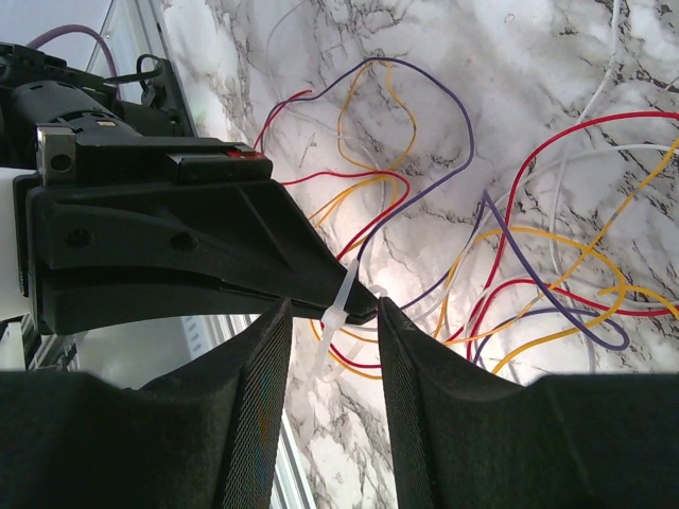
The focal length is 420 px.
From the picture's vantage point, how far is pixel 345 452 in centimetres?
29.0

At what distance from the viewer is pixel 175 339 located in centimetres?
45.7

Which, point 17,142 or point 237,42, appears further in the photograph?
point 237,42

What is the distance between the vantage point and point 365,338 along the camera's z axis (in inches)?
10.90

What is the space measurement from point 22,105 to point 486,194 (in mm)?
235

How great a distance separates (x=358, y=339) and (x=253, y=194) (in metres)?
0.14

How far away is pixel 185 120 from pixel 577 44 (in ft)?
1.20

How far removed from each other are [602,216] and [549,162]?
36mm

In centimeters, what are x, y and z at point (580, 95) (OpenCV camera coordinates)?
(11.1, -7.5, 19.2)

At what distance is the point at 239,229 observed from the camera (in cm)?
17.1

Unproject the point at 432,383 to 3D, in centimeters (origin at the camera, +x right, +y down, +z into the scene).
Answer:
(1.6, 2.2, 7.4)

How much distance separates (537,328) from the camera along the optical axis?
20.5 cm

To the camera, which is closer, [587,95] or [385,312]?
[385,312]

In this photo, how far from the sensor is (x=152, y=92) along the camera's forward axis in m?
0.46

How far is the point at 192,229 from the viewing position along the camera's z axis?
151mm

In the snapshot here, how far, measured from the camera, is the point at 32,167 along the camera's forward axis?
185mm

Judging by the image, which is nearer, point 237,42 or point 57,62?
point 57,62

